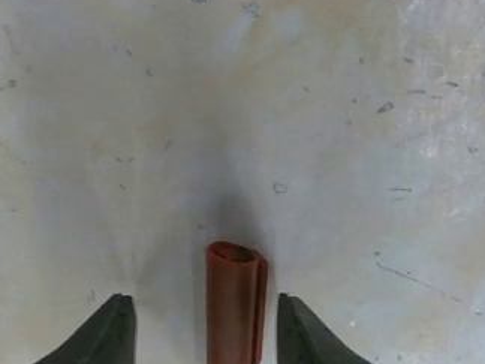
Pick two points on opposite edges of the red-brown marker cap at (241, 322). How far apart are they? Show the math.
Real size ≈ 1.4 cm
Edges: (207, 322), (264, 322)
Size in pixels = 264 - 207 = 57 px
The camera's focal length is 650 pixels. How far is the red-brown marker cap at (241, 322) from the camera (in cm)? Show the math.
Distance = focal length × real size / size in pixels = 650 × 1.4 / 57 = 16.0 cm
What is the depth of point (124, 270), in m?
0.156
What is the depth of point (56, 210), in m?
0.149
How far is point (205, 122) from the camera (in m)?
0.140
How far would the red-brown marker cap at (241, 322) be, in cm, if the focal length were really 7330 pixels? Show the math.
Distance = focal length × real size / size in pixels = 7330 × 1.4 / 57 = 180.0 cm
